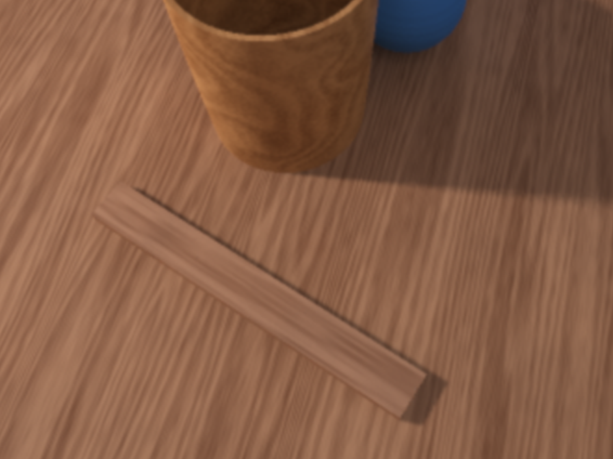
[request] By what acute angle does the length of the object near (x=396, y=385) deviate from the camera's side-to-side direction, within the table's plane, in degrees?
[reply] 34 deg
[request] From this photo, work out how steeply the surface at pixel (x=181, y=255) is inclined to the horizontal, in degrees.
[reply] 0 deg
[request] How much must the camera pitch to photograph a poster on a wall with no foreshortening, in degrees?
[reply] 65 deg
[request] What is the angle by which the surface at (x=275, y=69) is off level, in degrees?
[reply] 88 deg
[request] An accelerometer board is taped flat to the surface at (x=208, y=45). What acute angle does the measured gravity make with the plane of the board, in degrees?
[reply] 2 deg
